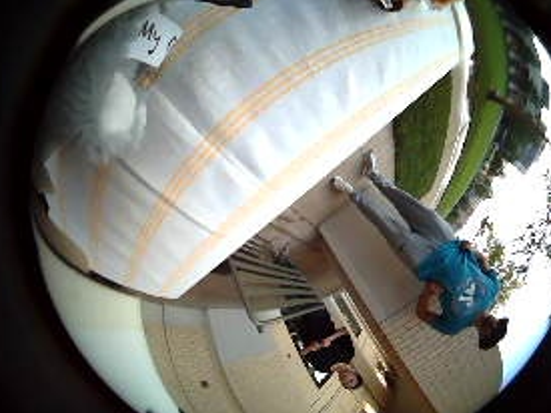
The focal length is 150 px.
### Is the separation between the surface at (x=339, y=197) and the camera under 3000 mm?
yes

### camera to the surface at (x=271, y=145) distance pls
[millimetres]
around 110 mm

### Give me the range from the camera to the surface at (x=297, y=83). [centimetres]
around 8.1 cm

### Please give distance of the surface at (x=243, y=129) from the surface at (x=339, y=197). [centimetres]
around 150.1 cm

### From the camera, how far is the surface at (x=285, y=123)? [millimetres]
around 100 mm

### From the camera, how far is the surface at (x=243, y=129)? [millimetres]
around 96 mm

